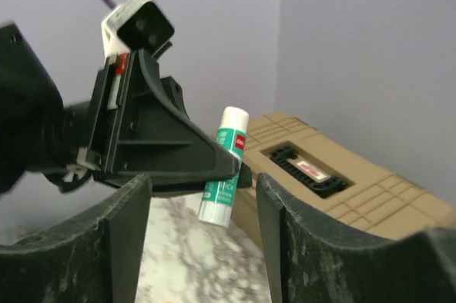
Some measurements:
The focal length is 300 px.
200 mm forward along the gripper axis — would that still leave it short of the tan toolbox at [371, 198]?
no
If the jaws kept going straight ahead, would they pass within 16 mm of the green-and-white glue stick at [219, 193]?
no
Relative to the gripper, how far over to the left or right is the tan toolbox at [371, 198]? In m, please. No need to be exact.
0.26 m to the right
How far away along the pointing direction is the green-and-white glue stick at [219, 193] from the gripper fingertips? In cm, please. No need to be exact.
1 cm
